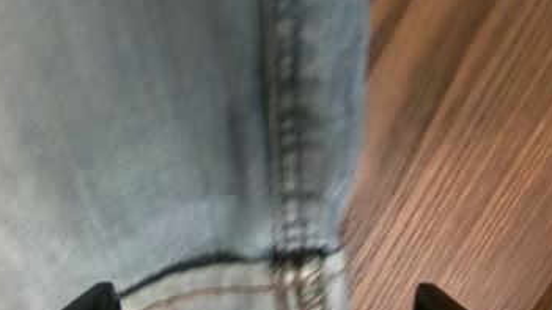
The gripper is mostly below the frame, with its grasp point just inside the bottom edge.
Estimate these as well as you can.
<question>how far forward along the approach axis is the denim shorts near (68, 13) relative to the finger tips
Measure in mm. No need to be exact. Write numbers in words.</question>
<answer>thirty millimetres</answer>
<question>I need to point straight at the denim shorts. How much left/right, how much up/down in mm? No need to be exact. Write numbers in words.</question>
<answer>left: thirty-nine millimetres, up: forty-eight millimetres</answer>
